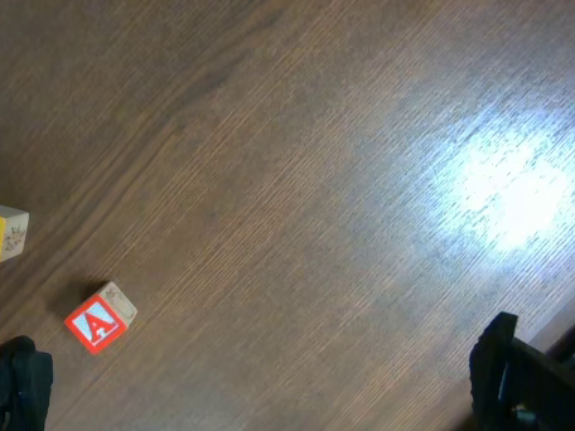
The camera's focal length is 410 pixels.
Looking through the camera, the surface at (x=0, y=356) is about 2.8 in away.
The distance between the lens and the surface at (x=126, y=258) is 10.9 in.
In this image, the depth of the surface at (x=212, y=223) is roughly 11.1 in.
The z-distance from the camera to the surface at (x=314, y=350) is 12.0 in.
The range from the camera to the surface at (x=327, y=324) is 12.0 in.
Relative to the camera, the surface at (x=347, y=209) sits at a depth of 11.6 in.
